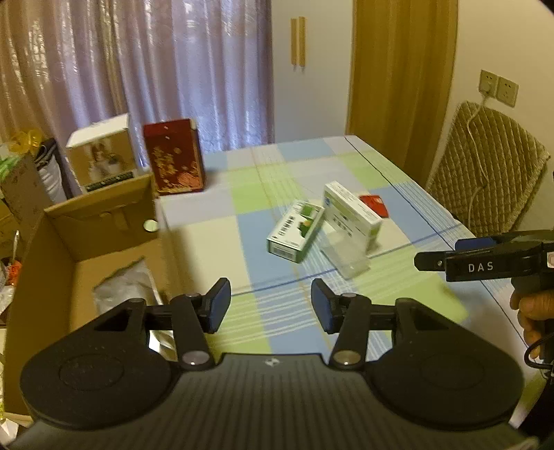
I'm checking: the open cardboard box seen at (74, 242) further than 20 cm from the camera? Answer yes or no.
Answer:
yes
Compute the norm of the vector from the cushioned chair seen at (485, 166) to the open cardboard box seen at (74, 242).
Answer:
About 114.9 cm.
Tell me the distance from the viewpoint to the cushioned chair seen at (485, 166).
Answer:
About 64.9 cm from the camera.
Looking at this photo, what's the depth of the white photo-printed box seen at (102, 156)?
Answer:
Roughly 39.6 cm.
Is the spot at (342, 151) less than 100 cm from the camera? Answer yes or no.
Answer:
yes
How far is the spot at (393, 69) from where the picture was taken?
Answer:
About 65.6 cm from the camera.
